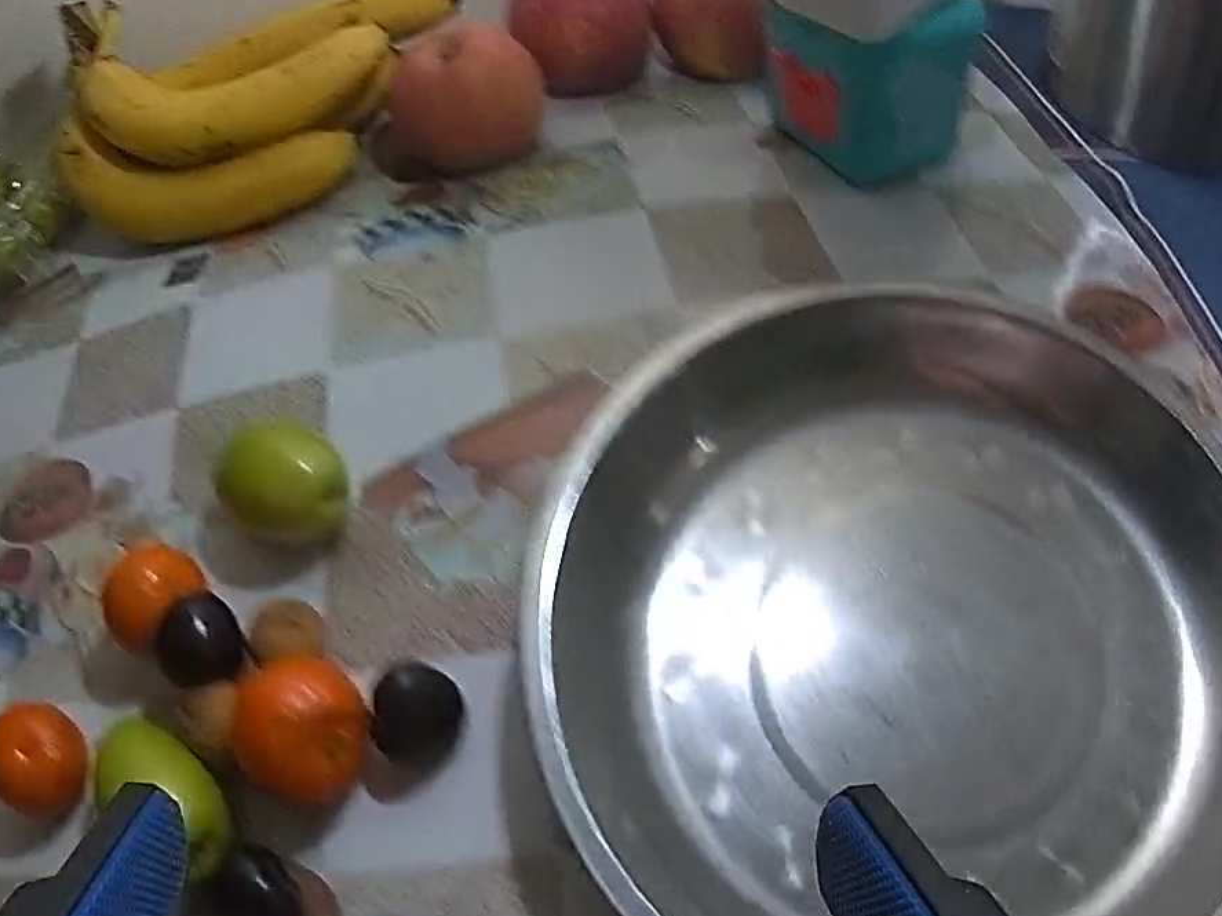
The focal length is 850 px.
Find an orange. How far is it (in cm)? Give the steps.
Location: (303, 718)
Edge pixels: (290, 800), (310, 656)
Size in pixels = √((310 − 290)² + (800 − 656)²) = 145 px
Actual size ≈ 4.0 cm
Depth = focal length × actual size ÷ size in pixels = 850 × 4.0 ÷ 145 = 23.4 cm
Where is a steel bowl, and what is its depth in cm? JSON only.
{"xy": [908, 543], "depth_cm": 24.4}
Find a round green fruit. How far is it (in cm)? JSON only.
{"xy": [135, 748], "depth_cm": 22.8}
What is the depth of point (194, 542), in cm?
29.8
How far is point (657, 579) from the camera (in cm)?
25.2
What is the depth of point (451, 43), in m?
0.335
